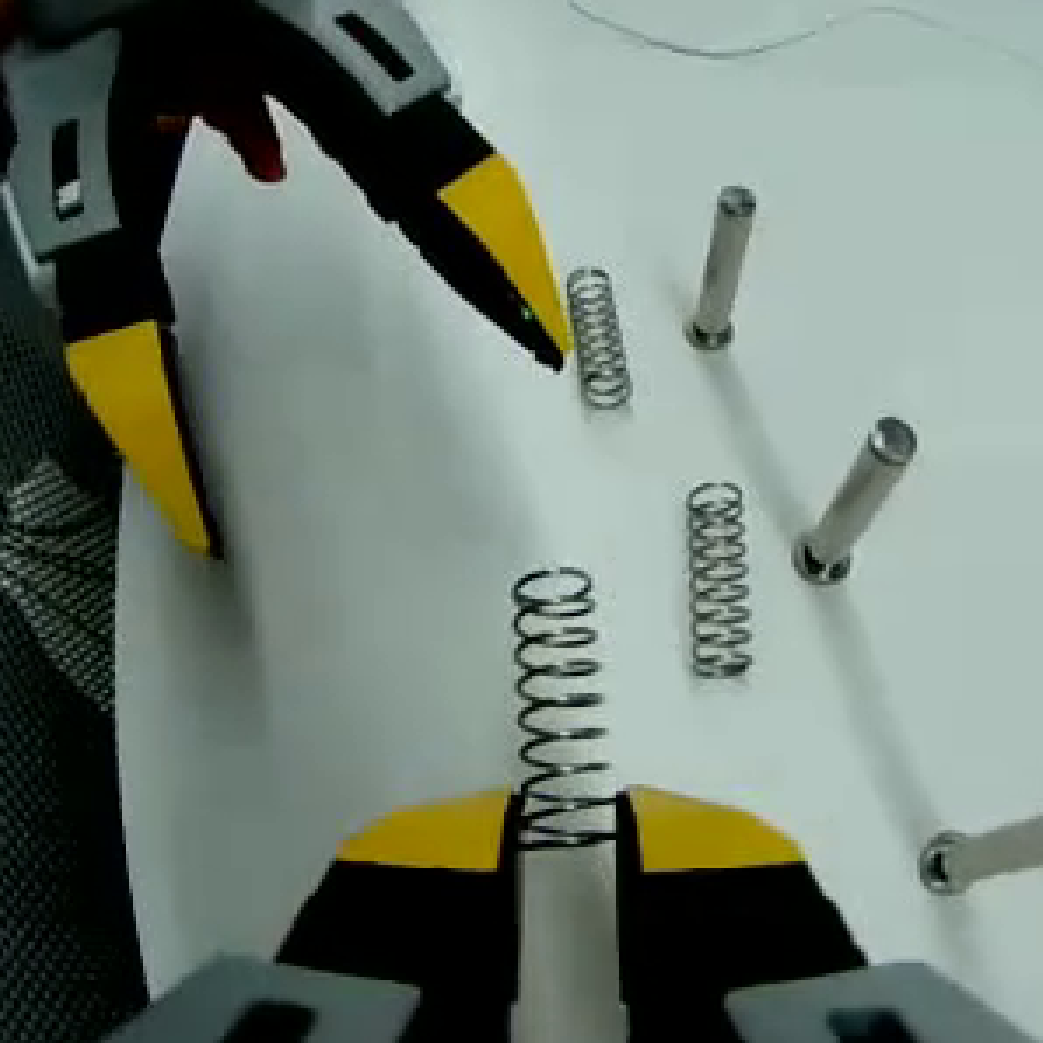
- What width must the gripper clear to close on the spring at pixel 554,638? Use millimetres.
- 21 mm
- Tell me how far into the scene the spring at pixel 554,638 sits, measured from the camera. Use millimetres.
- 185 mm
